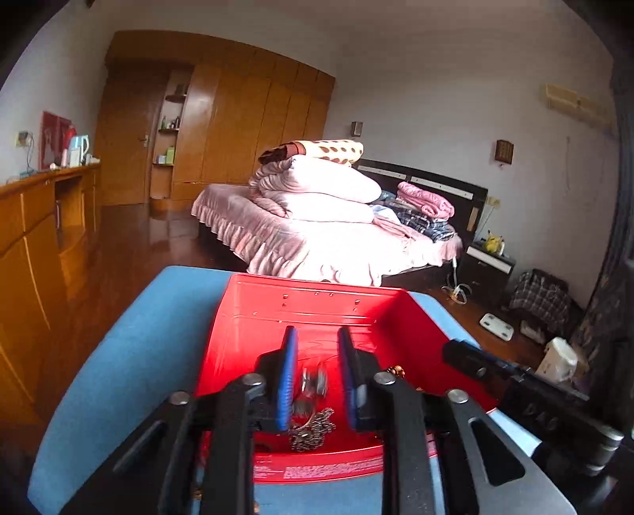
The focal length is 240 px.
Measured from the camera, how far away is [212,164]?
2.86 metres

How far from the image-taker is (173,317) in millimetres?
279

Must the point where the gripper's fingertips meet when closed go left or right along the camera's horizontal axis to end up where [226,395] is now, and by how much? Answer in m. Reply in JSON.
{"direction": "left", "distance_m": 0.030}

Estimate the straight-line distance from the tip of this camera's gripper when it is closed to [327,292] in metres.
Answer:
0.20

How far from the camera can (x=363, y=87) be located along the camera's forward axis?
9.441 ft

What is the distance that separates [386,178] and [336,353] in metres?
2.96

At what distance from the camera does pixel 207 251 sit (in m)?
1.89

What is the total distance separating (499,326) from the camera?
148.8 cm

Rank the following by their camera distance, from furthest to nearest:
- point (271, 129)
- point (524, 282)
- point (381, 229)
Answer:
point (271, 129)
point (524, 282)
point (381, 229)

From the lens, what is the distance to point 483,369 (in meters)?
0.11

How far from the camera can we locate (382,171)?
2.87 metres

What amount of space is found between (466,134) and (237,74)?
3.00 meters

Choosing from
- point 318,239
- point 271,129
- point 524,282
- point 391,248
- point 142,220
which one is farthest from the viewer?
point 271,129

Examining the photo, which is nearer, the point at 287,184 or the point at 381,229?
the point at 287,184

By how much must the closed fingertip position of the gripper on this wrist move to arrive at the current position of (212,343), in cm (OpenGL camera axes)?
(-8.6, -2.5, -5.1)

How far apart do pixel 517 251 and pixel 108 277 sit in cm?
338.7

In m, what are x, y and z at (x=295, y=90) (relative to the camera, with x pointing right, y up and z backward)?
(-0.346, 2.767, -2.997)

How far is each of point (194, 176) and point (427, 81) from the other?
3284mm

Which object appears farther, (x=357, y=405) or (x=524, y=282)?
(x=524, y=282)

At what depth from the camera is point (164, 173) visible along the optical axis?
8.697ft

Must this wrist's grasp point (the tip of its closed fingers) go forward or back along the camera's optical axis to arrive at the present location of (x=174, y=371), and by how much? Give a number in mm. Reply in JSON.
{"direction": "forward", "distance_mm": 75}

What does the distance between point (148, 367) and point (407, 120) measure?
331.0 cm

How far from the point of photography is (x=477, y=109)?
1.79 m

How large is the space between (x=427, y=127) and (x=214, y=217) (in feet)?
8.32

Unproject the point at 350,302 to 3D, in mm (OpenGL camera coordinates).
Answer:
(46, -44, -338)

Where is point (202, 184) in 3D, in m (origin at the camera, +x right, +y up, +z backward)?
(-1.547, 1.159, -2.872)

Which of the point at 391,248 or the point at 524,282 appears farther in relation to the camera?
the point at 524,282
